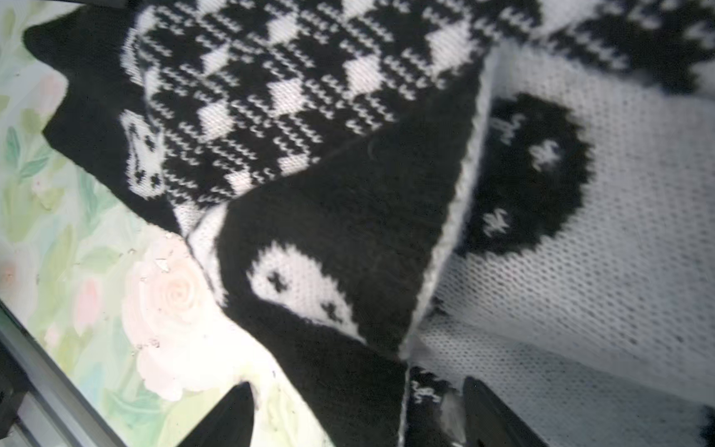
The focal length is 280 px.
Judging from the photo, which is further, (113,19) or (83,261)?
(83,261)

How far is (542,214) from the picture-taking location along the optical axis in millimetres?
104

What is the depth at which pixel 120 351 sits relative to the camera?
8.24 inches

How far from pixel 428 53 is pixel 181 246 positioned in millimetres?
201

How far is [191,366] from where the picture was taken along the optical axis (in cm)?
19.0

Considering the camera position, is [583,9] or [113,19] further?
[113,19]

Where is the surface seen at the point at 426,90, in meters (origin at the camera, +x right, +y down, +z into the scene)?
(0.031, -0.056, 0.130)

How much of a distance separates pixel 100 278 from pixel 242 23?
0.719ft

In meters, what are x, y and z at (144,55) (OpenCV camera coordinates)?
(-0.134, -0.098, 0.172)

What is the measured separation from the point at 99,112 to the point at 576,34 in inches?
11.84

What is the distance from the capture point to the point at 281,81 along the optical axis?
151 mm

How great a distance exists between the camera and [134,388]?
7.90 inches

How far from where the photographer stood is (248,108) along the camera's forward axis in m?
0.153

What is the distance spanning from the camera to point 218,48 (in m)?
0.163

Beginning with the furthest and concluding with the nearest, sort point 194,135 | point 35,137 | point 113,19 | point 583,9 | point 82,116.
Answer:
1. point 35,137
2. point 82,116
3. point 113,19
4. point 194,135
5. point 583,9

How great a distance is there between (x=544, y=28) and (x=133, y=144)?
0.252m

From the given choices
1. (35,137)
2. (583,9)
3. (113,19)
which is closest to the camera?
(583,9)

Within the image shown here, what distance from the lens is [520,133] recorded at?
0.111 metres

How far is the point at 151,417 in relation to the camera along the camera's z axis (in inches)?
7.61

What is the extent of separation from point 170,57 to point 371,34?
124 mm

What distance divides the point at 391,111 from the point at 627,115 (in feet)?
0.281

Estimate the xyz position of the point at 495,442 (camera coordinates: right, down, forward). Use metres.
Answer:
(0.035, 0.053, 0.072)

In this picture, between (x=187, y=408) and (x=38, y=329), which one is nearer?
(x=187, y=408)
